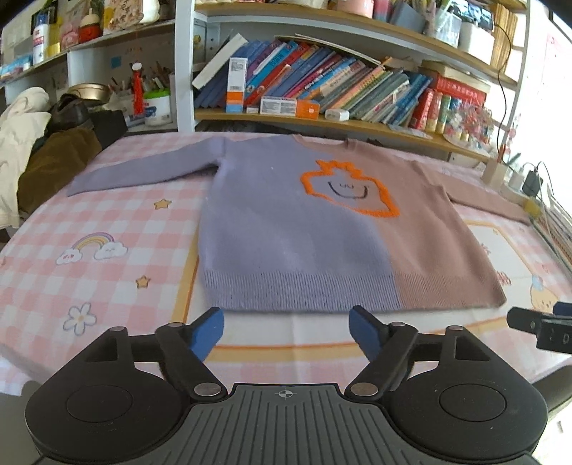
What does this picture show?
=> It shows a long-sleeved sweater laid out flat on a table in front of a shelf full of books, with a robotic gripper in the foreground.
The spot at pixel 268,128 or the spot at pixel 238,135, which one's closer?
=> the spot at pixel 238,135
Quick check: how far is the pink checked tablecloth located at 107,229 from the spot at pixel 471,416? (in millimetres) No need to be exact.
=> 371 mm
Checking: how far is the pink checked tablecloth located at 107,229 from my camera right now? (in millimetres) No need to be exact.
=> 287 mm
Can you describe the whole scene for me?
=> A two-tone sweater is laid flat with its sleeves spread out on a table covered in a pink and white checked cloth. Behind it, a shelf holds a leaning row of colorful books, with jars and other odds and ends around it. Dark gripper parts show along the bottom edge, and clothes are piled on the left.
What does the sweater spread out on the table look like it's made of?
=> It seems to be made of a soft knitted fabric.
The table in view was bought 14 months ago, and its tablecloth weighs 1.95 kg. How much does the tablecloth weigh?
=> The tablecloth weighs 1.95 kg.
